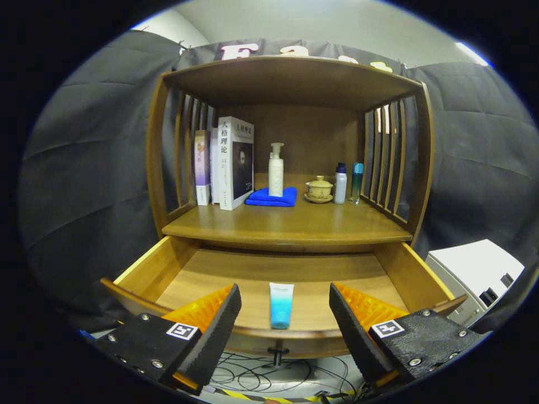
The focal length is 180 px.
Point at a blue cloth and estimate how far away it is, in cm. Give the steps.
Pixel: (258, 198)
Edges: (249, 196), (296, 196)
Apparent size = 296 - 249 = 47 px
Physical size ≈ 13.1 cm
Distance = focal length * physical size / apparent size = 180 * 13.1 / 47 = 50.2 cm
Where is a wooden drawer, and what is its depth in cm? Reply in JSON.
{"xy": [183, 268], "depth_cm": 35.7}
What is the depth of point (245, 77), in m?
0.296
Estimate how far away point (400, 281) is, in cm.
29.2
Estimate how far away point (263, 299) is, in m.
0.297
